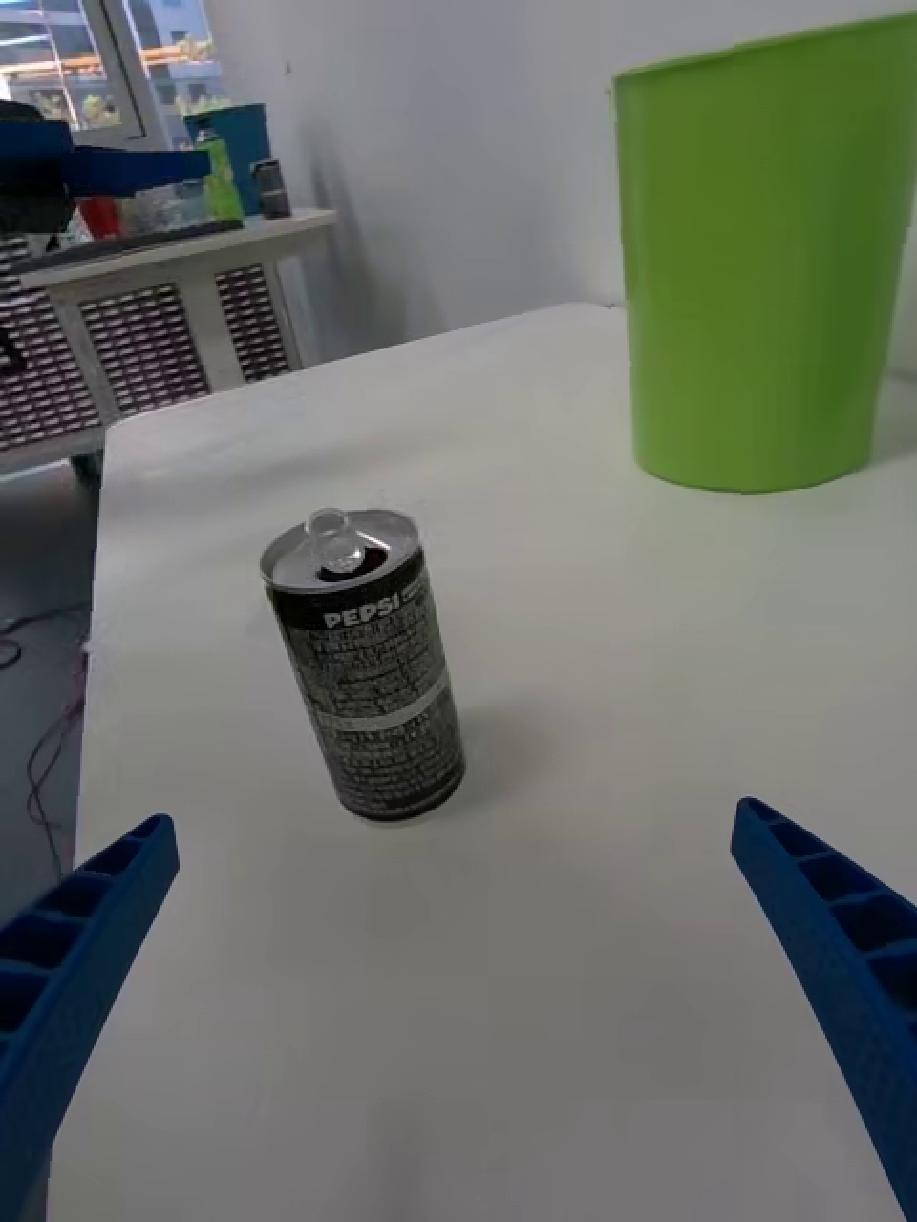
- Estimate the distance that separates the green bin at pixel (767, 268) and the can at pixel (367, 665). In centimetres, please. Tell me briefly.
- Looks like 30.6cm.
- Is the can at pixel (367, 665)'s width under 12cm?
- Yep.
- What's the span of the can at pixel (367, 665) along its longest direction? In centimetres, please. Tell me briefly.
- 11.2cm end to end.
- Which one is more in the foreground, the can at pixel (367, 665) or the green bin at pixel (767, 268)? Tell me briefly.
- It's the can.
